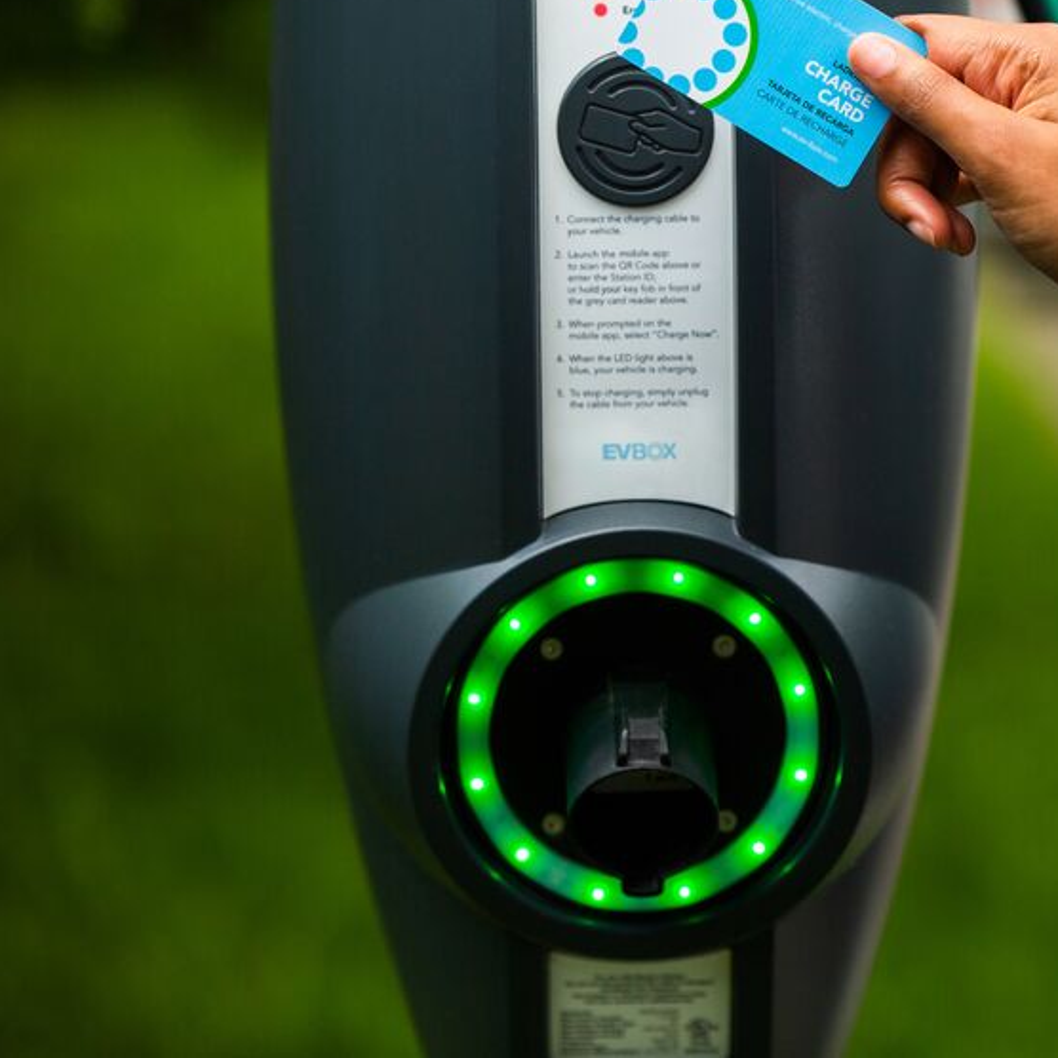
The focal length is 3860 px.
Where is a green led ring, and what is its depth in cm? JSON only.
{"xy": [594, 590], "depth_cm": 130.7}
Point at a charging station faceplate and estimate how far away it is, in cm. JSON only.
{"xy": [630, 248], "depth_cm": 131.1}
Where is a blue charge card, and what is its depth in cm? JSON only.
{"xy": [764, 46], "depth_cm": 126.5}
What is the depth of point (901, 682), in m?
1.365
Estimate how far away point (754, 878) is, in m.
1.340
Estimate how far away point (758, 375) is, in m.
1.316
